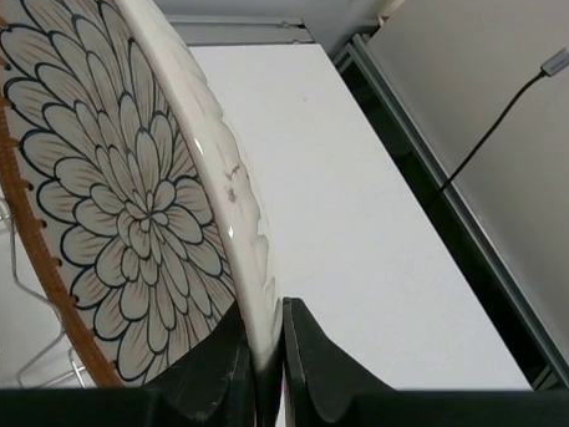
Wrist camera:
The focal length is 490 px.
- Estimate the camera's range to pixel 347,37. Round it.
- 84 centimetres
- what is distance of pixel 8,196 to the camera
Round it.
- 24 centimetres
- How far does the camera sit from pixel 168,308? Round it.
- 21 centimetres
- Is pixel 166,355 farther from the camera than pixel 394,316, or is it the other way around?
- pixel 394,316
